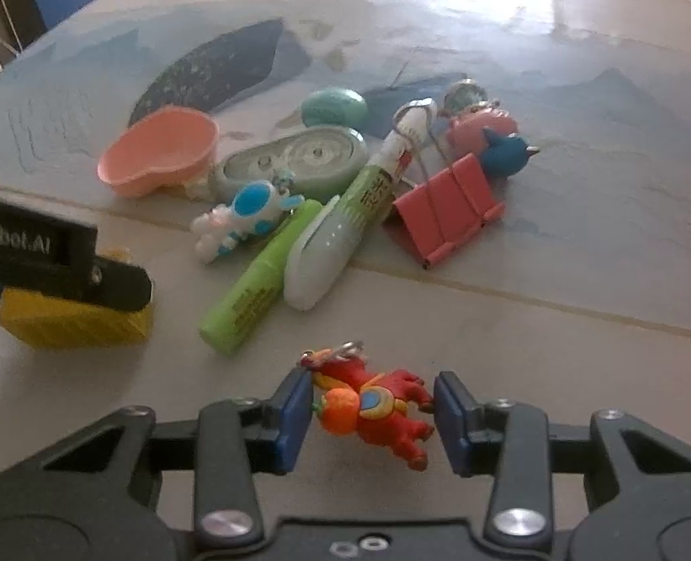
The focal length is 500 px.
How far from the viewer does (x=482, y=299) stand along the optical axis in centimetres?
20.3

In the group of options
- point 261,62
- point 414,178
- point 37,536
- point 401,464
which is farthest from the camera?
point 261,62

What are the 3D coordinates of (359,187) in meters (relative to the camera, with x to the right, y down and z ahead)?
(0.006, -0.042, 0.223)

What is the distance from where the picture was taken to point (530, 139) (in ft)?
0.86

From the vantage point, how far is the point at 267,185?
22.3 cm

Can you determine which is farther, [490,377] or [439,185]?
[439,185]

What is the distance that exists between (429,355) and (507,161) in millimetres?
102

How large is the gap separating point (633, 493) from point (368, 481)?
0.386 feet

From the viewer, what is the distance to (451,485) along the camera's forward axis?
0.16 m

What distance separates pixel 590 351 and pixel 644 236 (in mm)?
77

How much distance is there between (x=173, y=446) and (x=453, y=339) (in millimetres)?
131

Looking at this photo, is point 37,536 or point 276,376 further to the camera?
point 276,376

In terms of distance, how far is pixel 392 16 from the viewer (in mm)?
374

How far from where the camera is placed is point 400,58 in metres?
0.33

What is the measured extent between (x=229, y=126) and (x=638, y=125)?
26.1cm

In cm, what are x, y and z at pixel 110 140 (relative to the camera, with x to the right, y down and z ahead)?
(-16.6, -9.6, 31.1)

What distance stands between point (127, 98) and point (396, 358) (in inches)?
11.76

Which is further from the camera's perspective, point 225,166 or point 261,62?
point 261,62

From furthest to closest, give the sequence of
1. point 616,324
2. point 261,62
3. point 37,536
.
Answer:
point 261,62 → point 616,324 → point 37,536

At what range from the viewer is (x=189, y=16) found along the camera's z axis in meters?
0.43

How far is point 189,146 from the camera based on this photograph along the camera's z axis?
0.866 feet

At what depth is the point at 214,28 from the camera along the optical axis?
15.80 inches

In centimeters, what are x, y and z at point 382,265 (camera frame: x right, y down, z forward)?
(1.6, -0.7, 21.9)
